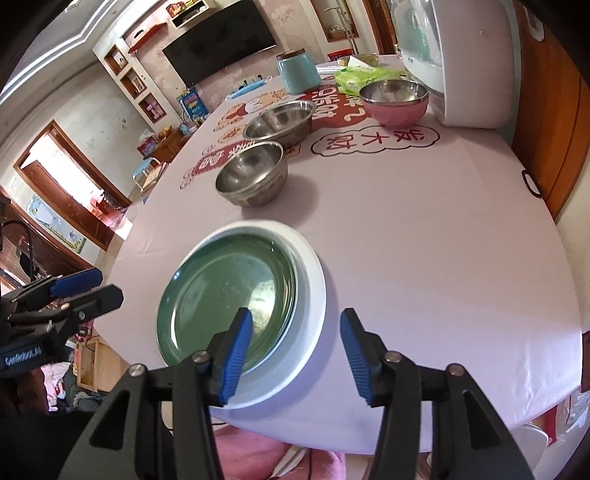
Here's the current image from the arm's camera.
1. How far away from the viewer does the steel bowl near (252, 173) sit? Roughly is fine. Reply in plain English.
Somewhere near 0.32 meters.
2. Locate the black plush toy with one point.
I can't tell, because I don't see any black plush toy.
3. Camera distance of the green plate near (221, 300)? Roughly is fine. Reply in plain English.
0.24 meters or so.
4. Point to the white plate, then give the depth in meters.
(313, 295), 0.20 meters
